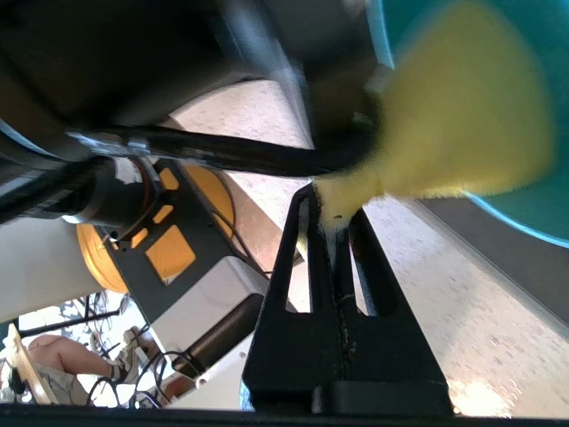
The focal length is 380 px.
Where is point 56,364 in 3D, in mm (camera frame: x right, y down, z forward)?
(-906, 598, 1501)

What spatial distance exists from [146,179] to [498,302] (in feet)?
1.28

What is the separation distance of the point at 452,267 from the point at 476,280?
0.059ft

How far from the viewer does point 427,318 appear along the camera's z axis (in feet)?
0.96

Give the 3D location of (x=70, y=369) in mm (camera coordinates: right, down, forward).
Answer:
(-865, 629, 1531)

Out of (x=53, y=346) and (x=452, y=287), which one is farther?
(x=53, y=346)

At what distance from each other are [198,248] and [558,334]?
351 millimetres

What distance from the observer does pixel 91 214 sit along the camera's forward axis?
415 mm

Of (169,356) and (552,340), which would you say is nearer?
(552,340)

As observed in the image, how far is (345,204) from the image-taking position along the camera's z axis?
0.358ft

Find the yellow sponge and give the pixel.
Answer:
(458, 112)

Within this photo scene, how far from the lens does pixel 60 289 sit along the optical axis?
1427 millimetres

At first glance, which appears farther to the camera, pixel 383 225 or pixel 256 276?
pixel 256 276

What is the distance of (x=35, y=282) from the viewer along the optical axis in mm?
1367

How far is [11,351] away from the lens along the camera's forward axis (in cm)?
132.6

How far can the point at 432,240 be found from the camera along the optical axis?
282 millimetres

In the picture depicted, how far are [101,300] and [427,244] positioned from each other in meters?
1.89

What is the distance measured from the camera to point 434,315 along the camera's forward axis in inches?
11.35
